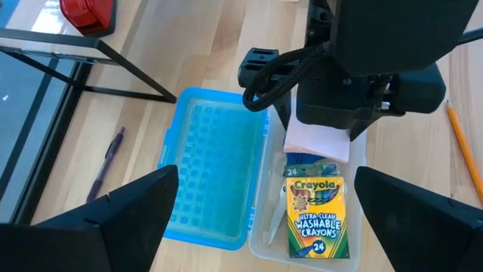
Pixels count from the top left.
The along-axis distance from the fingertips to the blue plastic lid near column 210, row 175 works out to 23 centimeters.
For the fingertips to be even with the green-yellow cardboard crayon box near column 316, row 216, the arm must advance 15 centimeters.
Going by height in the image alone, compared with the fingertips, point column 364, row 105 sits higher.
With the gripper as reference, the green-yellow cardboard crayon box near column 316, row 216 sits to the right.
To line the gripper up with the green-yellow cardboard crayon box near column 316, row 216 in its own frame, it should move 8 centimeters to the right and 14 centimeters down.
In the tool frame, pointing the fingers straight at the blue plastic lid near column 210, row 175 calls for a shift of 6 centimeters to the left and 12 centimeters down.
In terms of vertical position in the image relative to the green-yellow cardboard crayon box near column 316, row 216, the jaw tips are further up.
